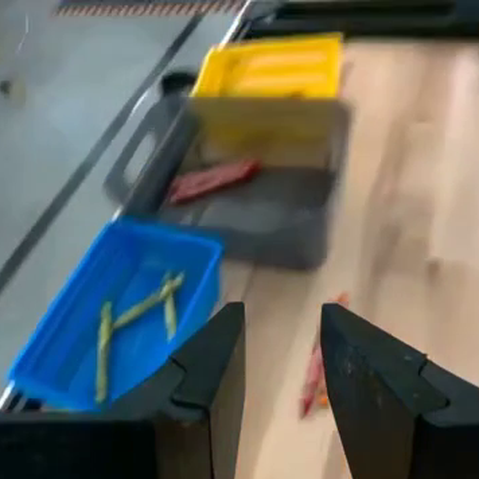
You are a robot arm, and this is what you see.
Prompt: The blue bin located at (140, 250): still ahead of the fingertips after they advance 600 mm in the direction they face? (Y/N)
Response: N

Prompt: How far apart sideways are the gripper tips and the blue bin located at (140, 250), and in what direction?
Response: Approximately 105 mm to the left.

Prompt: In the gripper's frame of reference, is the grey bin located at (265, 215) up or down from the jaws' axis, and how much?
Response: Go 61 mm down.

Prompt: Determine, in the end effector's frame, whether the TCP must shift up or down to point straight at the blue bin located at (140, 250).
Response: It's down.

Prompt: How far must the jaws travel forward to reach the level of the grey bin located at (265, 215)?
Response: That'd be 310 mm.

